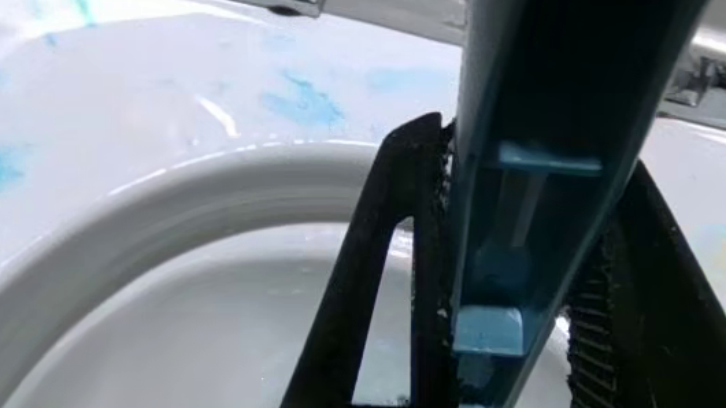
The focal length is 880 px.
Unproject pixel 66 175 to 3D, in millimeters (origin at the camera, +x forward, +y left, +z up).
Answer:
(323, 106, 10)

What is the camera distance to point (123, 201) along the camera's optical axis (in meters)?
0.322

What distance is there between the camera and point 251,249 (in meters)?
0.378

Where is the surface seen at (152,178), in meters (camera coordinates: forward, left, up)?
(0.322, 0.075, 0.009)

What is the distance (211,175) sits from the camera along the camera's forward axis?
0.327 meters

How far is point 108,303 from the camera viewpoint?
0.358 meters

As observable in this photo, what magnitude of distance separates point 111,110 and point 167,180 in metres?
0.035

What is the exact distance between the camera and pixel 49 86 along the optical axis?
0.335 meters

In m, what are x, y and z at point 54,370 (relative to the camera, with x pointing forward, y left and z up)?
(0.357, 0.122, -0.066)

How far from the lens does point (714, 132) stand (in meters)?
0.318

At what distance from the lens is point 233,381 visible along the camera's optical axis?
0.426m

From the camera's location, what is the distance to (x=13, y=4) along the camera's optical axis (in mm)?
347

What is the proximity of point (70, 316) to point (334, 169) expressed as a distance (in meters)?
0.118

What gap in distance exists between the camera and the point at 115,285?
1.157ft
